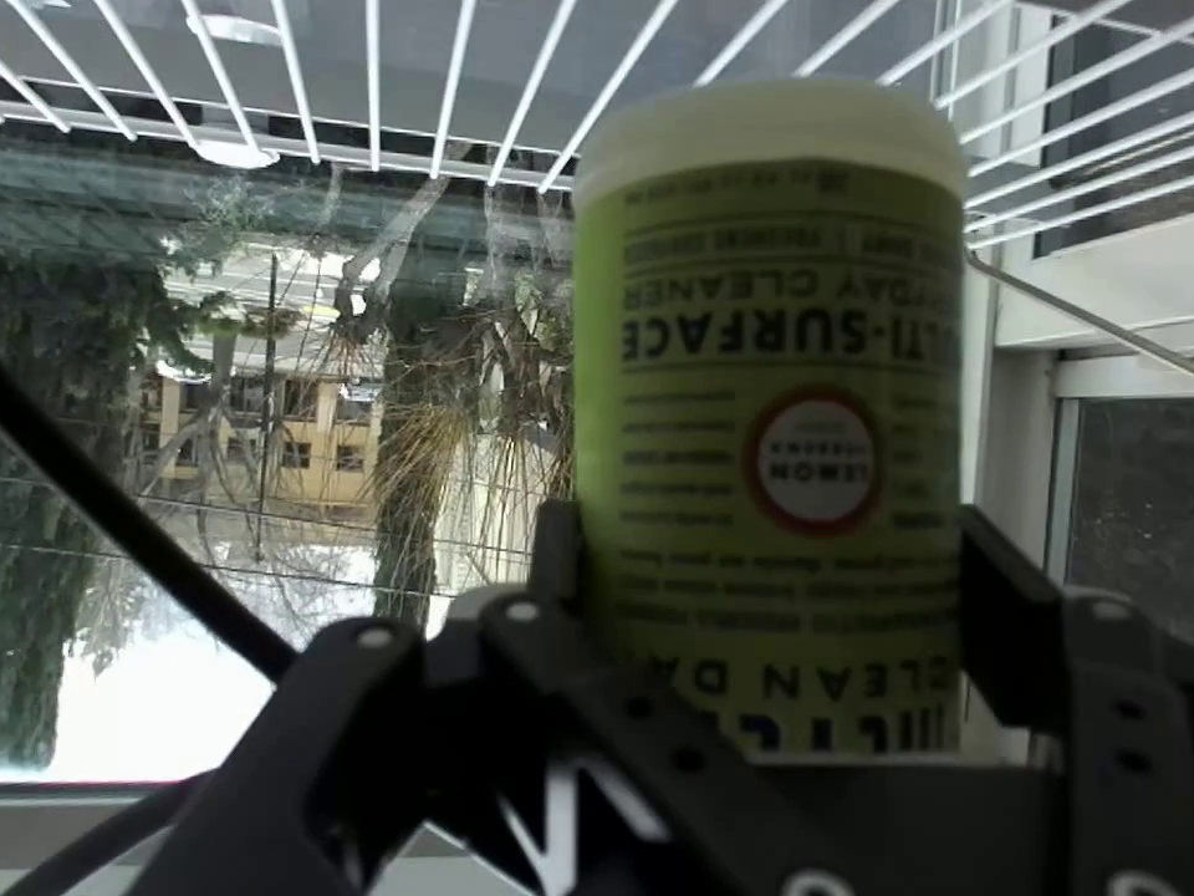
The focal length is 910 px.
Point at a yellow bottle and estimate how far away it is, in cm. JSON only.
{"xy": [707, 329], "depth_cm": 13.1}
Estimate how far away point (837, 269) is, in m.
0.129
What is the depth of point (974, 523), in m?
0.150
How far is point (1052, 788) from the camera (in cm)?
8.7
